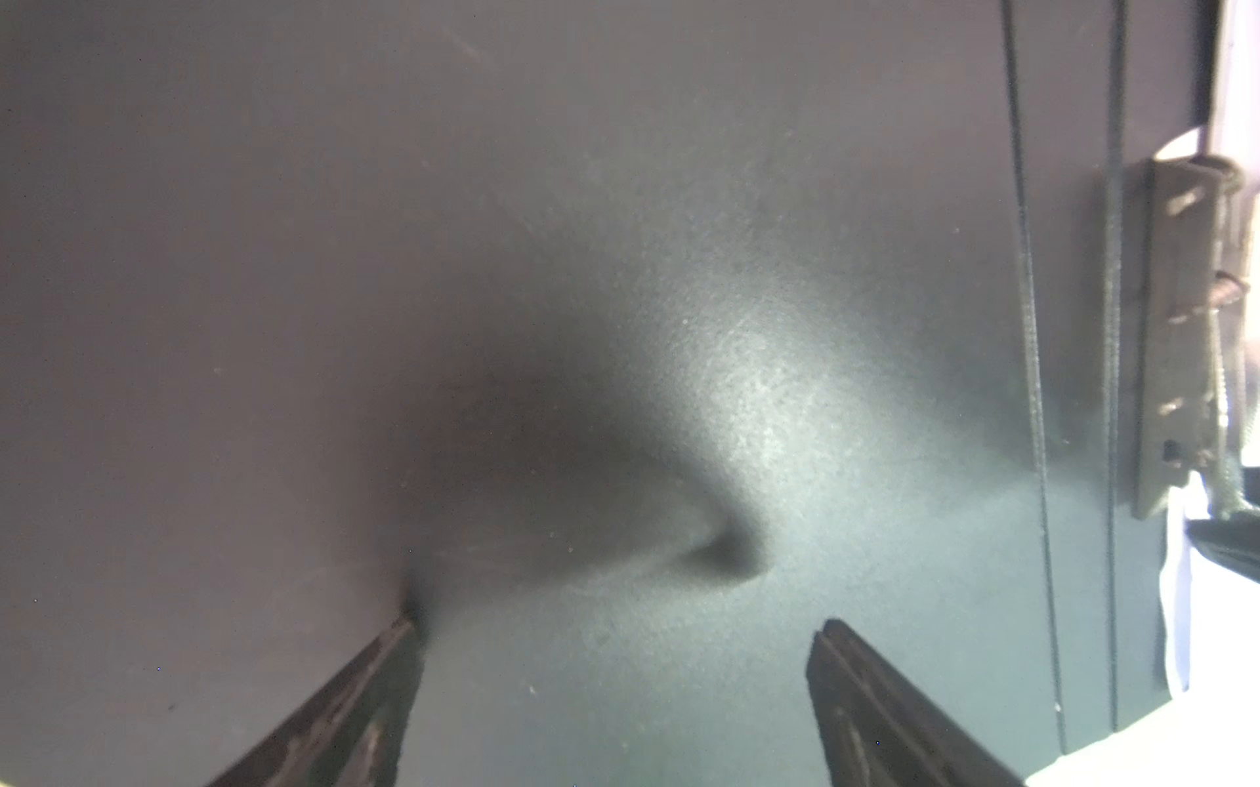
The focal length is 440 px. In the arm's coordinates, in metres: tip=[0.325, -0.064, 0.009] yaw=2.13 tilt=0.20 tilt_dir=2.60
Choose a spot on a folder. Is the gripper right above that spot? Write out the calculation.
Folder: pixel (614, 273)
Spot straight below the gripper: (606, 620)
Error right in the picture ~ 0.002 m
Error up in the picture ~ 0.072 m
Picture right, in the arm's axes = (cos(yaw), sin(yaw)) = (cos(2.13), sin(2.13)) = (-0.531, 0.848)
Picture up, in the arm's axes = (-sin(yaw), cos(yaw)) = (-0.848, -0.531)
Move = error right * picture right + error up * picture up = 0.002 * (-0.531, 0.848) + 0.072 * (-0.848, -0.531) = (-0.062, -0.037) m
Target = tip + move = (0.325, -0.064) + (-0.062, -0.037) = (0.263, -0.101) m
Distance to move = sqrt((-0.062)**2 + (-0.037)**2) = 0.072 m
Lined up (within 0.02 m)? 0.072 >= 0.02, so no
